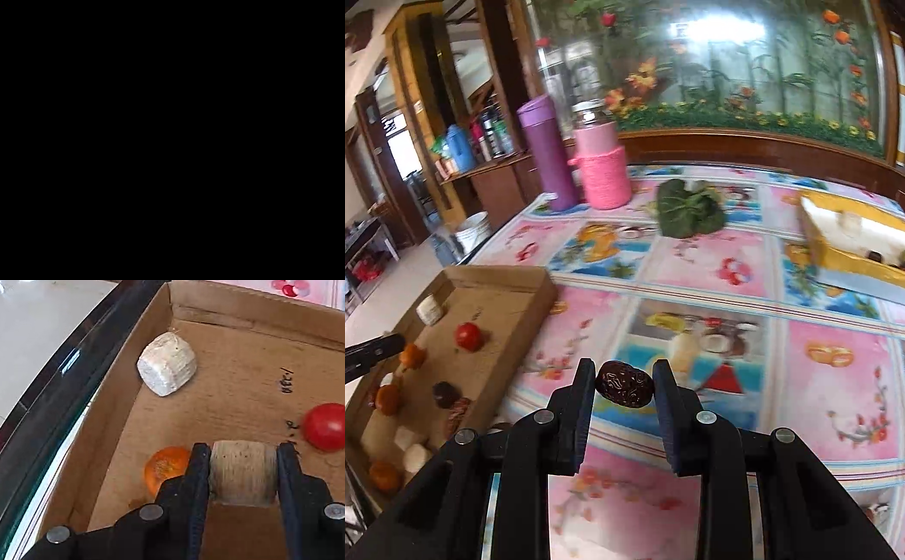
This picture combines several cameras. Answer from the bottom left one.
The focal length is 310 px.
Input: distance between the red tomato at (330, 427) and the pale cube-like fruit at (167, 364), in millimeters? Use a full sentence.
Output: Measured point to point, the red tomato at (330, 427) and the pale cube-like fruit at (167, 364) are 105 millimeters apart.
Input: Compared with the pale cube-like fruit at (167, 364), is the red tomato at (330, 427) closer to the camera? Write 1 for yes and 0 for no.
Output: 1
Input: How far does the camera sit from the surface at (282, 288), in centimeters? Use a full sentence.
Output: The estimated depth of the surface at (282, 288) from the camera is 27.5 centimeters.
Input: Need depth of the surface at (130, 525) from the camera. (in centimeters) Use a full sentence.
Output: The camera is separated from the surface at (130, 525) by 7.8 centimeters.
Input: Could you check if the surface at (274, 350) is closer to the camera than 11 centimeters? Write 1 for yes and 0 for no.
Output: 0
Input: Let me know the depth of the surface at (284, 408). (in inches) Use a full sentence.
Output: The camera sees the surface at (284, 408) at a depth of 7.8 inches.
